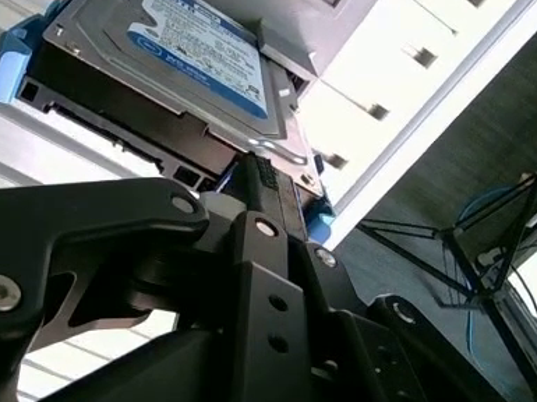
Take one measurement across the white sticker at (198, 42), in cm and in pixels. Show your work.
Actual span ~ 5.6 cm
Opposite edges: (144, 9), (261, 80)
Span in pixels = sqrt((261 - 144)**2 + (80 - 9)**2) = 137 px
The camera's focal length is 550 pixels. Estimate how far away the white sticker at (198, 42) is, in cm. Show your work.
Distance = focal length * actual span / span in pixels = 550 * 5.6 / 137 = 22.5 cm
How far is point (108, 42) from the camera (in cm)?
17.2
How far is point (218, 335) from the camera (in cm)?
8.9
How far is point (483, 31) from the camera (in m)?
0.307
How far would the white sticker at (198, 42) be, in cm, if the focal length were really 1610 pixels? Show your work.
Distance = focal length * actual span / span in pixels = 1610 * 5.6 / 137 = 65.8 cm
